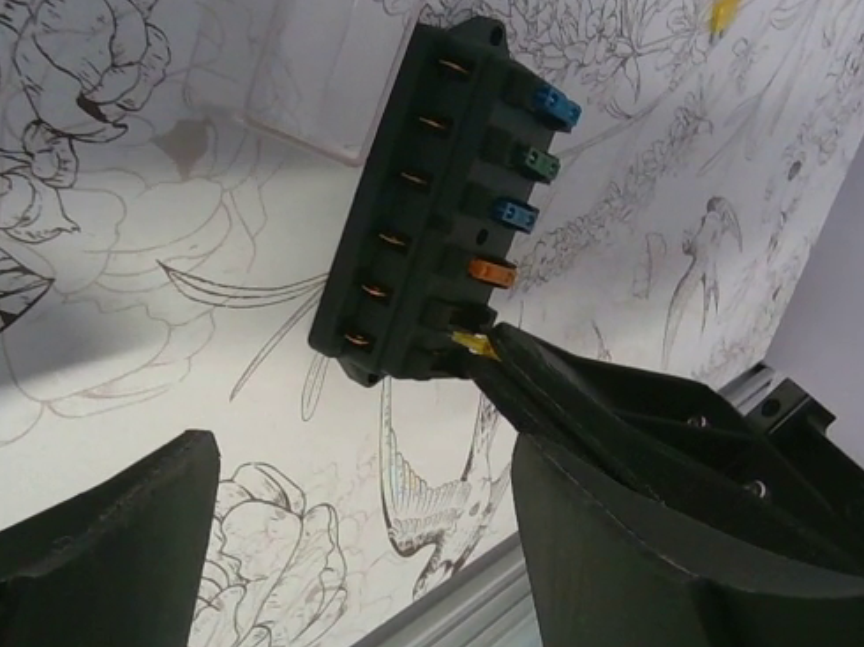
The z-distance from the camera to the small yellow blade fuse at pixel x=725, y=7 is 303 millimetres.
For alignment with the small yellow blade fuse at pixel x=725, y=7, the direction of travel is right.
